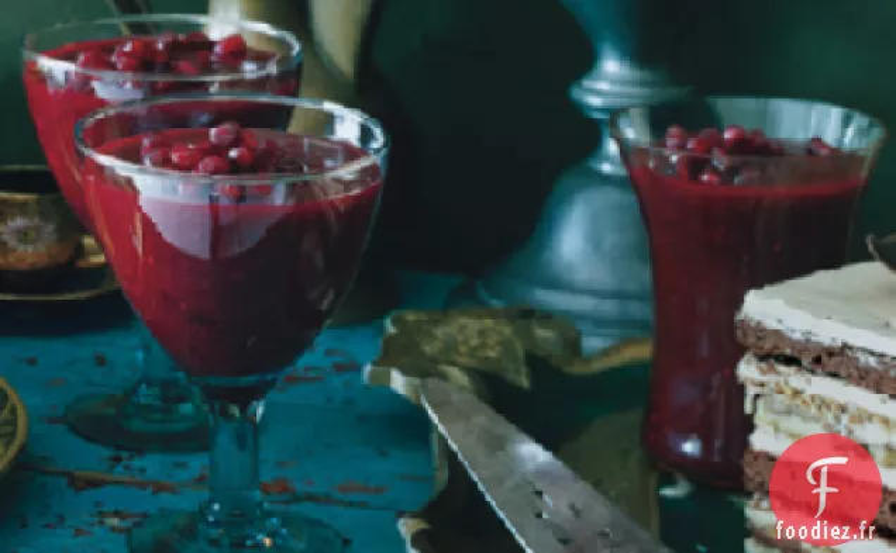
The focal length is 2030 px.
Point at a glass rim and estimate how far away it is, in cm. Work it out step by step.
Location: (235, 180)
Endpoints: (75, 141), (388, 141)
Apparent span = 388 − 75 = 313 px
True span ≈ 8.5 cm
Depth = focal length × true span ÷ apparent span = 2030 × 8.5 ÷ 313 = 55.1 cm
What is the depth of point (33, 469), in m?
0.611
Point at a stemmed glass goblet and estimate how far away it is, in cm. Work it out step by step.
Location: (128, 78)
Endpoints: (133, 449), (154, 14)
Apparent span = √((154 − 133)² + (449 − 14)²) = 436 px
True span ≈ 13.7 cm
Depth = focal length × true span ÷ apparent span = 2030 × 13.7 ÷ 436 = 63.8 cm
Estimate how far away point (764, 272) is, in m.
0.603
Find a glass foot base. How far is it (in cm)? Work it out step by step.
Location: (138, 424)
Endpoints: (65, 415), (209, 432)
Apparent span = √((209 − 65)² + (432 − 415)²) = 145 px
True span ≈ 4.6 cm
Depth = focal length × true span ÷ apparent span = 2030 × 4.6 ÷ 145 = 64.4 cm
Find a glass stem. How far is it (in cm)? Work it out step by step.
Location: (234, 476)
Endpoints: (231, 546), (235, 404)
Apparent span = √((235 − 231)² + (546 − 404)²) = 142 px
True span ≈ 4.0 cm
Depth = focal length × true span ÷ apparent span = 2030 × 4.0 ÷ 142 = 57.2 cm
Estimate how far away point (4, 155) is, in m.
0.838
